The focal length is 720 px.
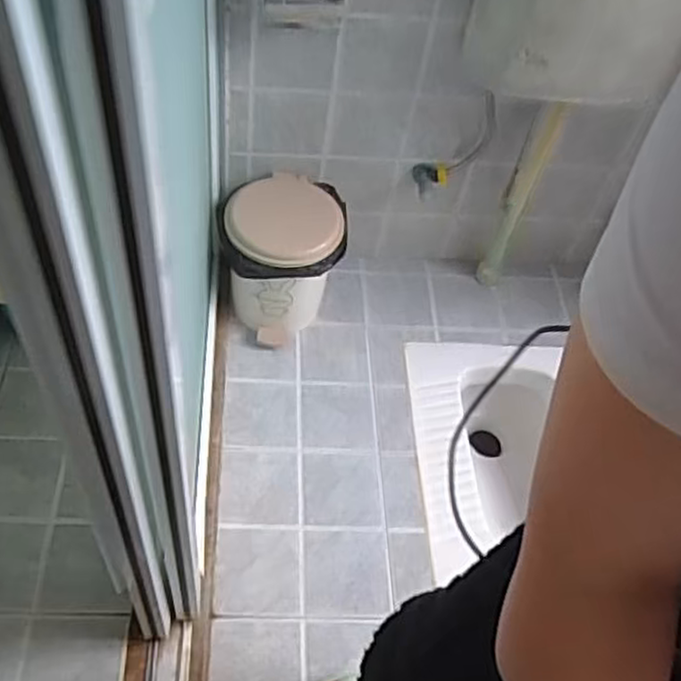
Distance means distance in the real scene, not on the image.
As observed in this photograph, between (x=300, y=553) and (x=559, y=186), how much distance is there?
856 mm

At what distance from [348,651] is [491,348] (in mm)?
670

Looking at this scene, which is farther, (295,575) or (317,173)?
(317,173)

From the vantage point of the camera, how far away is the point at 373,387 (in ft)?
4.60

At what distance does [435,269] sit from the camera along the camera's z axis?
160.8cm

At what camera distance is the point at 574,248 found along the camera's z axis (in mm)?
1566

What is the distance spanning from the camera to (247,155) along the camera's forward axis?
1.35 meters

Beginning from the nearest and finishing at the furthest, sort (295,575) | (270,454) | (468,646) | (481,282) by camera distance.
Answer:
(468,646)
(295,575)
(270,454)
(481,282)

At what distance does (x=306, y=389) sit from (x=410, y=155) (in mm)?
498

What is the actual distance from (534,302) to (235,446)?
2.402 feet

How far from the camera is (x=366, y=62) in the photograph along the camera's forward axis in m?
1.20

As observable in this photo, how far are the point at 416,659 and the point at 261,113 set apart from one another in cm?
97.7

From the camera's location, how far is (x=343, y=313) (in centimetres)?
150.5

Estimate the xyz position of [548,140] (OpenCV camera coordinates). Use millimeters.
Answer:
(388, -377, 1353)

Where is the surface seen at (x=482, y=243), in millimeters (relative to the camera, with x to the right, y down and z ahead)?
(308, -216, 1583)

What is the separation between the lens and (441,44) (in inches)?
45.51

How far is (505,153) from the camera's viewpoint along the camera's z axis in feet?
4.64

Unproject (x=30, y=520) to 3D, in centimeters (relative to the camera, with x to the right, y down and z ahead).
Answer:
(-51.0, 29.4, 116.1)

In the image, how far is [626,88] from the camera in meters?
1.17

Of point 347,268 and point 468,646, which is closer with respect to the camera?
point 468,646

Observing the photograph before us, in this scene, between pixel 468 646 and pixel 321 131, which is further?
pixel 321 131

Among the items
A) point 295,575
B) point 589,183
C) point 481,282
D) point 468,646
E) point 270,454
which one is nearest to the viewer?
point 468,646

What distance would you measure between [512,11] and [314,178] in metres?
0.50
